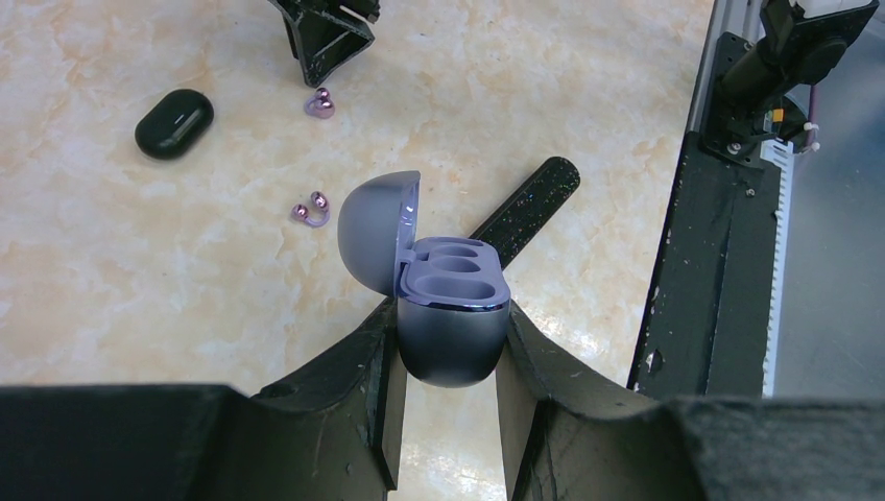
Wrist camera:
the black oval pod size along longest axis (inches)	2.6
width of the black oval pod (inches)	1.6
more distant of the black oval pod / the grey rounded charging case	black oval pod
